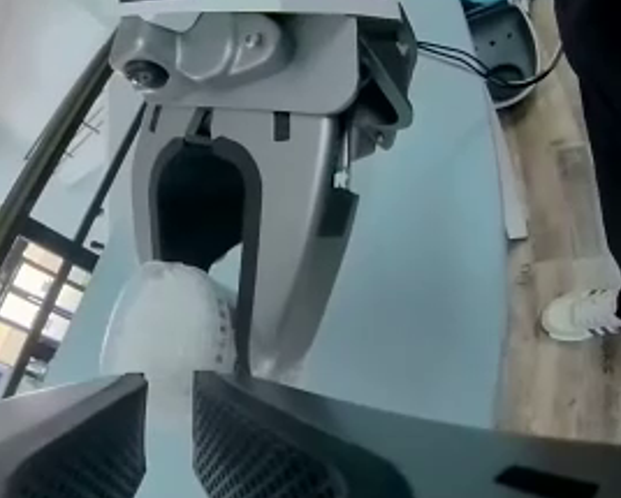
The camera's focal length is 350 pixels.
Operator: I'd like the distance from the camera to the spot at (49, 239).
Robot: Depth: 752 mm.
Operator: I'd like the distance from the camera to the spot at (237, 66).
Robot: Depth: 112 mm.
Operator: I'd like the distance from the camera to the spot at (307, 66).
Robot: Depth: 114 mm.
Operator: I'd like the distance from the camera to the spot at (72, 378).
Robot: Depth: 571 mm.
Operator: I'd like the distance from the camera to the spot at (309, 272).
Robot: Depth: 133 mm.
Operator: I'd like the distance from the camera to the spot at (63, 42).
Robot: Depth: 3544 mm.
